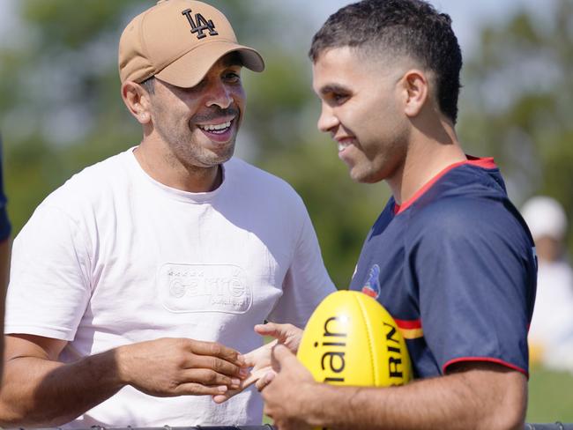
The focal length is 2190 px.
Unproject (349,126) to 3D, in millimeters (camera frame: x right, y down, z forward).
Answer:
(209, -293, 7238)

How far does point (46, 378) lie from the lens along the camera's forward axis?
29.0 feet

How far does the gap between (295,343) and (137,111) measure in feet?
8.04

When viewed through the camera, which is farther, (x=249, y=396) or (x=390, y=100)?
(x=249, y=396)

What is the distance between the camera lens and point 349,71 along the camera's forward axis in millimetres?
7242

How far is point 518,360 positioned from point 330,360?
723 millimetres

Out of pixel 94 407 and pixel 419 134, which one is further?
pixel 94 407

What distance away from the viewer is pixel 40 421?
361 inches

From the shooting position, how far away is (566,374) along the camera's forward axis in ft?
63.5

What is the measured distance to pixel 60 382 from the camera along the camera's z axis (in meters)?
8.84

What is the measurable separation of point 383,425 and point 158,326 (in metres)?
3.11

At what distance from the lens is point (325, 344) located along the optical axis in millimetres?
6957

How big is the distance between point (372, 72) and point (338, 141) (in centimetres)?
33

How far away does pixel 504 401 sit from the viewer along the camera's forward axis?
6336mm

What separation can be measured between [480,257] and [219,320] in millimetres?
3256

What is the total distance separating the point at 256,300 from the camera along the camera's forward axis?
9828 millimetres

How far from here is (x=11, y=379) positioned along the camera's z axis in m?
9.01

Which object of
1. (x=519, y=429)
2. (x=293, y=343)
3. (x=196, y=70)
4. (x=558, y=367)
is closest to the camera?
(x=519, y=429)

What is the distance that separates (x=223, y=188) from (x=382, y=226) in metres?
2.49

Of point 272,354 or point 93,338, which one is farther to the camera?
point 93,338

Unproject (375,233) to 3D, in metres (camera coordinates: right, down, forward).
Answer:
(0.32, 0.06, 7.84)

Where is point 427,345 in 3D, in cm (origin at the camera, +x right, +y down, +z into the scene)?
(45, 42, 694)

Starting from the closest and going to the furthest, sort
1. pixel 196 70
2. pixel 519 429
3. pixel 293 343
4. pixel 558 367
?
pixel 519 429
pixel 293 343
pixel 196 70
pixel 558 367
